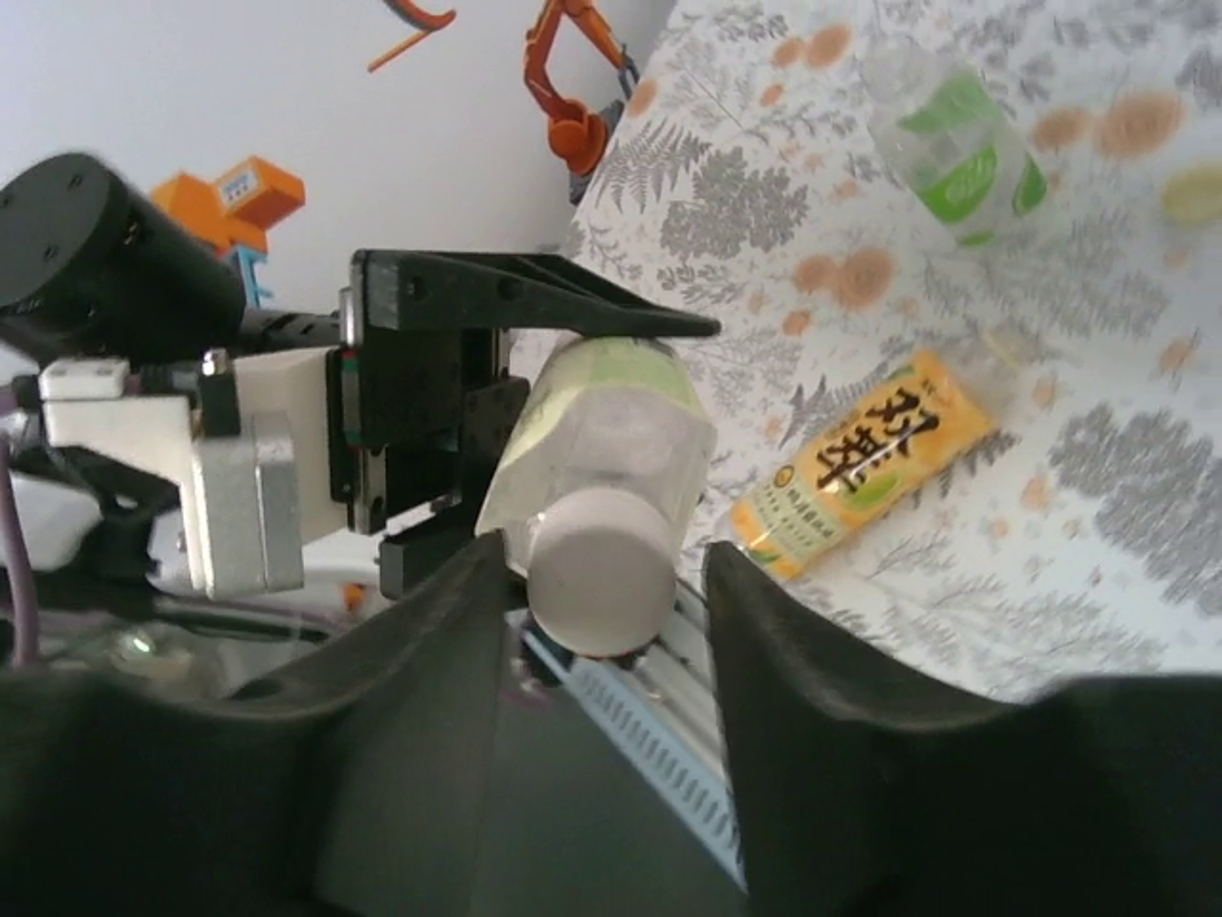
Of the short green-tinted bottle at <955, 155> and the white cap at <596, 570>, the narrower object in reality is the white cap.
direction to move the short green-tinted bottle at <955, 155> to reach the white cap at <596, 570>, left or right: left
direction to move the white cap at <596, 570> to reach the amber bottle at <869, 465>, left or right: right
the white cap at <596, 570> is the destination; in depth from the camera, the short green-tinted bottle at <955, 155> goes closer
